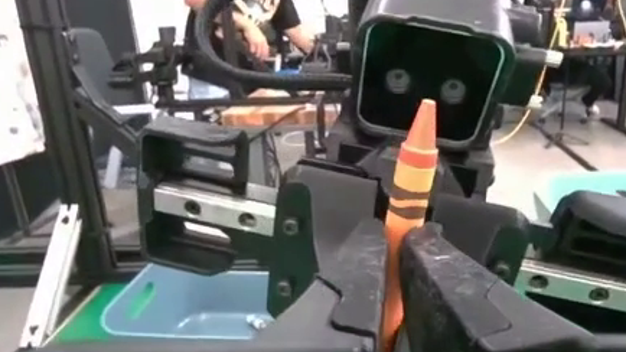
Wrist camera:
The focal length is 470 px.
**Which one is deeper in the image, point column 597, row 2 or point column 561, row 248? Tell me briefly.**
Point column 597, row 2 lies farther out.

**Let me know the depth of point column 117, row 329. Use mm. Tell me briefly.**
Somewhere near 404 millimeters.

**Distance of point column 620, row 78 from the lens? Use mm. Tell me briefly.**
Depth: 4258 millimeters.

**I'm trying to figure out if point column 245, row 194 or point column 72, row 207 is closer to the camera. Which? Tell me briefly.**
Looks like point column 245, row 194.

